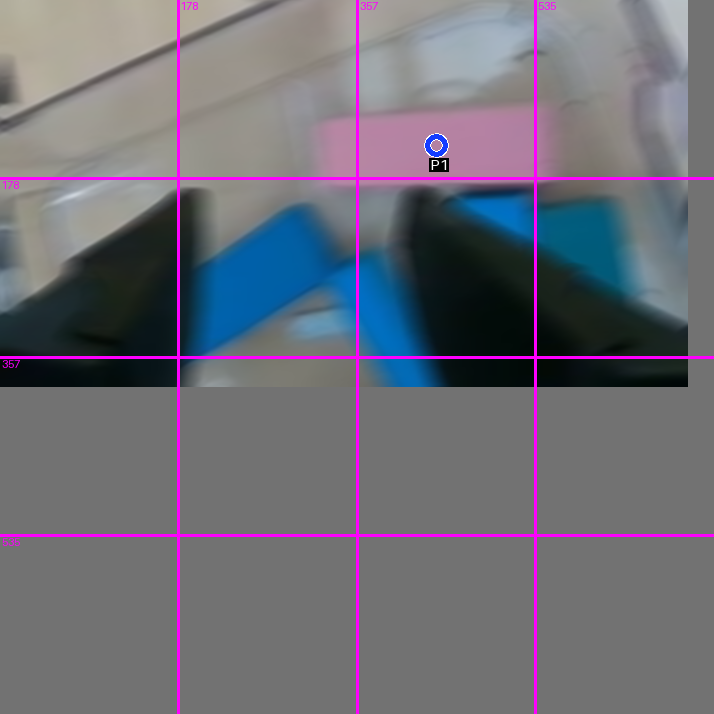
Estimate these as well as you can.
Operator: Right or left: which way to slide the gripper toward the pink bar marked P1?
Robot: Right for the pink bar marked P1.
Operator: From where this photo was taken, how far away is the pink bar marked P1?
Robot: The depth is 213 millimetres.
